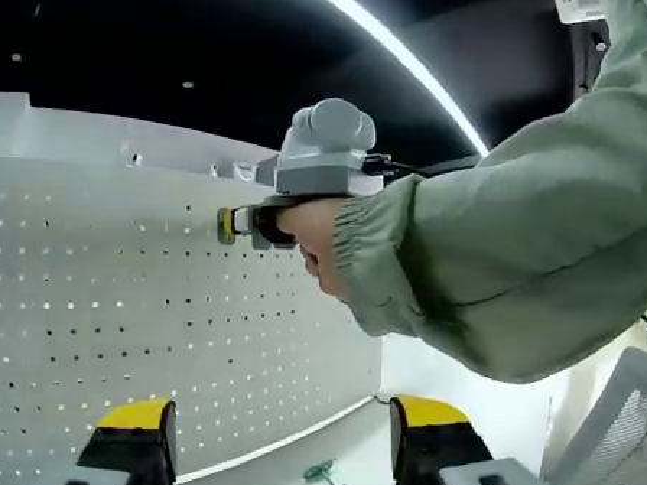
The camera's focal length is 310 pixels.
1. Checking: how far is the white perforated mounting plate at pixel (87,318) from my camera right now? Report lengths in metres. Round it. Tell me briefly.
Roughly 0.2 m.
2. Tell me the distance from the viewpoint to the point at (318,383). Report lengths in metres. Round it. Tell me briefly.
Around 0.4 m.
3. How far is the point at (350,39) from where the picture was taken? Report lengths in metres. Round it. Tell me briefly.
Roughly 2.2 m.
4. For this image, determine the depth of the point at (113,149). Report lengths in metres. Round it. Tell me briefly.
That's 2.2 m.
